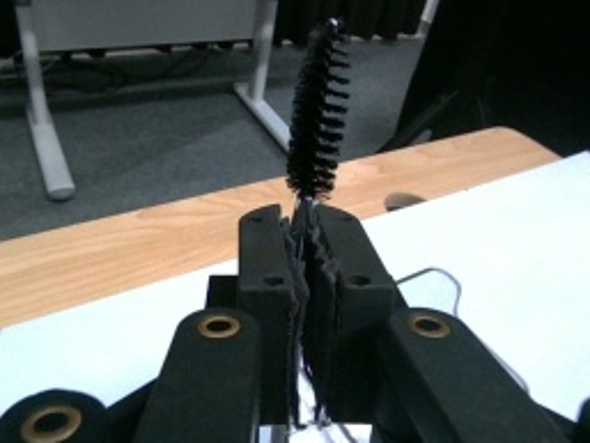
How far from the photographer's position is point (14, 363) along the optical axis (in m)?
0.256

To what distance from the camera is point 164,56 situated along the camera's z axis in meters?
2.090

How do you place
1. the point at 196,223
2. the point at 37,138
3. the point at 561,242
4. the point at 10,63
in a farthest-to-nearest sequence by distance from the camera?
the point at 10,63 > the point at 37,138 > the point at 561,242 > the point at 196,223

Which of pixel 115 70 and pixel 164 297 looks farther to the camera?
pixel 115 70

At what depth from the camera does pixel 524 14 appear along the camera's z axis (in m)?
1.325

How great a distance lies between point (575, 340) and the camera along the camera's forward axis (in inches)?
13.81

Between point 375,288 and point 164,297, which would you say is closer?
point 375,288

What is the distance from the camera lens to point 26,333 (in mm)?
272

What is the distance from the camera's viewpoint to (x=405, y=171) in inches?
20.56

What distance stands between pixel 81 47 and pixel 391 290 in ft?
5.278

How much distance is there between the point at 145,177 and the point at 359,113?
2.927 feet

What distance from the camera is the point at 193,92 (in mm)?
1879

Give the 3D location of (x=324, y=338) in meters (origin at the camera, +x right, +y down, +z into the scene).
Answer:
(0.005, 0.020, 0.085)

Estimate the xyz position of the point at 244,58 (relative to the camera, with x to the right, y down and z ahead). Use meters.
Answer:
(-0.226, -0.716, 2.192)

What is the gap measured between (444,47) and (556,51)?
0.280 meters

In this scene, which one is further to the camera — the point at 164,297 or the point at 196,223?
the point at 196,223

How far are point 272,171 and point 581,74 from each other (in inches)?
33.04

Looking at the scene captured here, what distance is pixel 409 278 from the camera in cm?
22.3

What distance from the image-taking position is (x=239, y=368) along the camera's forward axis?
0.063 meters

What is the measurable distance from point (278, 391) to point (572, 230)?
1.455 feet

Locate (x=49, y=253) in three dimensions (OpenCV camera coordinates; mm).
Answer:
(-179, 23, 347)

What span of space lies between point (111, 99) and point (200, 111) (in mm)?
325

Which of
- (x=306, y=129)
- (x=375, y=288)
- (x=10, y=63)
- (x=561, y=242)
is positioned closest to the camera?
(x=375, y=288)
